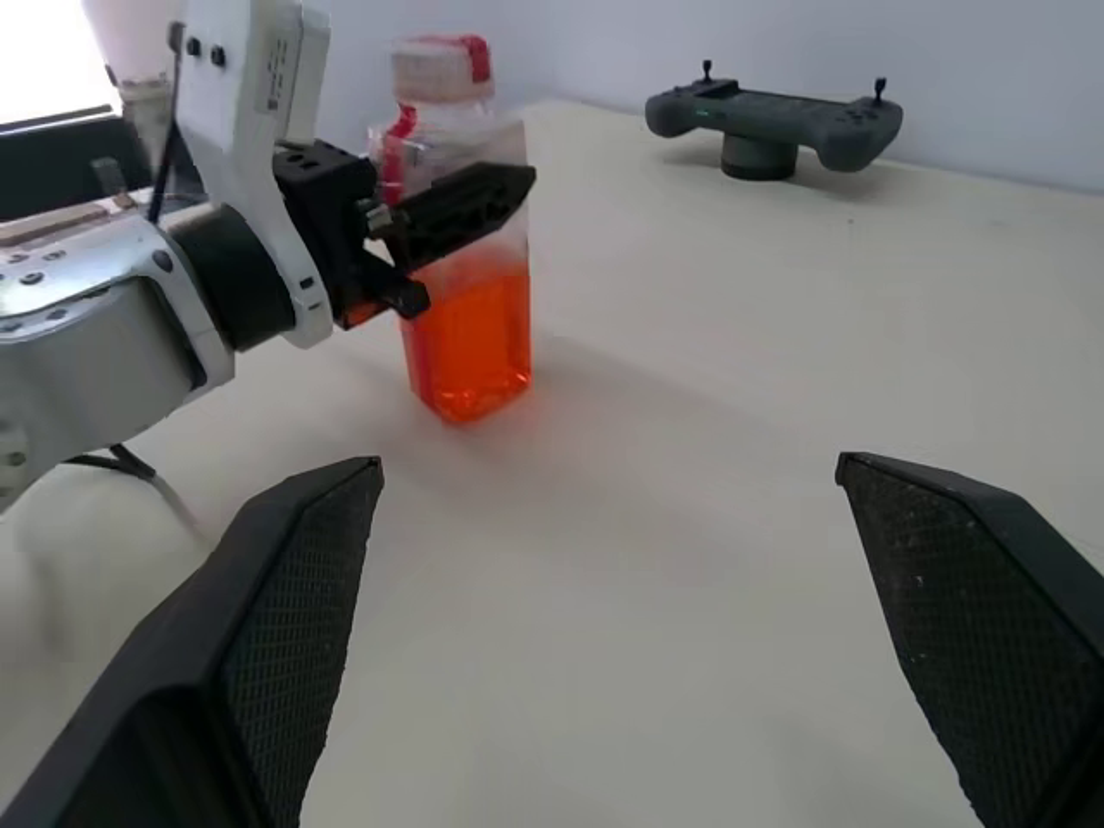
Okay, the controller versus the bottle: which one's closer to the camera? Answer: the bottle
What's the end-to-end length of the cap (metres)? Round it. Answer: 0.04 meters
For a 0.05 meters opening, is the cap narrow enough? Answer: yes
